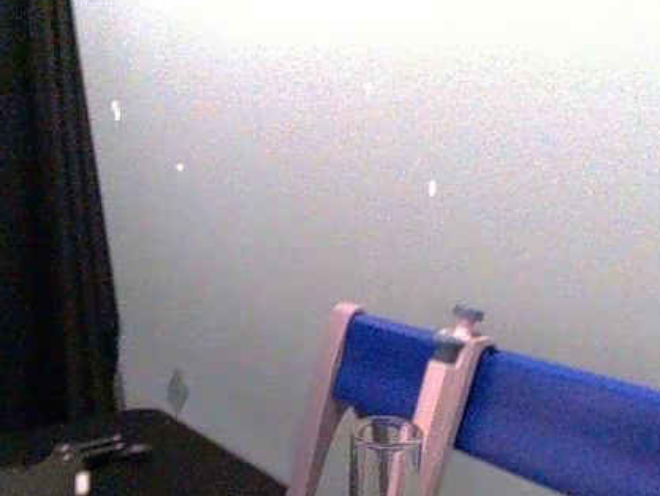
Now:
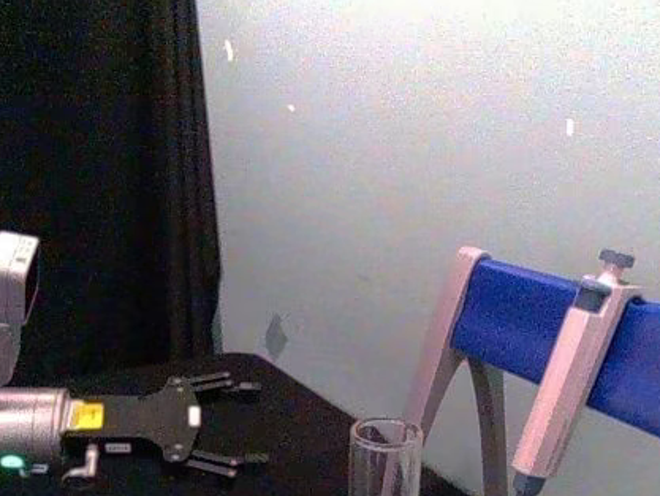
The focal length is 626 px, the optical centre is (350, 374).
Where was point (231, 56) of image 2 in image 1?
[118, 116]
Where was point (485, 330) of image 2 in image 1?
[363, 381]
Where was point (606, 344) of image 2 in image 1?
[466, 391]
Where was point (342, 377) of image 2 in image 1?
[241, 430]
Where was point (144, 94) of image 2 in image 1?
[30, 152]
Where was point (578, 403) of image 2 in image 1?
[445, 445]
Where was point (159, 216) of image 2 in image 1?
[49, 273]
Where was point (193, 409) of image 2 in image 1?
[81, 476]
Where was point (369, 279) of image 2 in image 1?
[262, 332]
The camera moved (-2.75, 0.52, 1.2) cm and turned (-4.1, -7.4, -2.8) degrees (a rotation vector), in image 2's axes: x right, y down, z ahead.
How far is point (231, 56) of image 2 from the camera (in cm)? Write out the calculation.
Same point in image 1: (118, 116)
Lens distortion: small
With the camera's turn undone = (118, 116) rotated by (4.1, 7.4, 2.8) degrees = (214, 64)
Parallax in x = 214 - 231 = -17 px
Pixels from centre = 214 - 350 = -136 px
Depth = (focal length · move right - pixels from centre · move ahead) / parallax = (626 · (-2.75) - (-136) · 1.2) / (-17) = (-1721.5 - (-163.2)) / (-17) = -1558.3 / (-17) = 91.7 cm
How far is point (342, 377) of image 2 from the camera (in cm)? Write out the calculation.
Same point in image 1: (241, 430)
Lens distortion: small
With the camera's turn undone = (241, 430) rotated by (4.1, 7.4, 2.8) degrees = (322, 381)
Parallax in x = 322 - 342 = -20 px
Pixels from centre = 322 - 350 = -28 px
Depth = (focal length · move right - pixels from centre · move ahead) / parallax = (626 · (-2.75) - (-28) · 1.2) / (-20) = (-1721.5 - (-33.6)) / (-20) = -1687.9 / (-20) = 84.4 cm
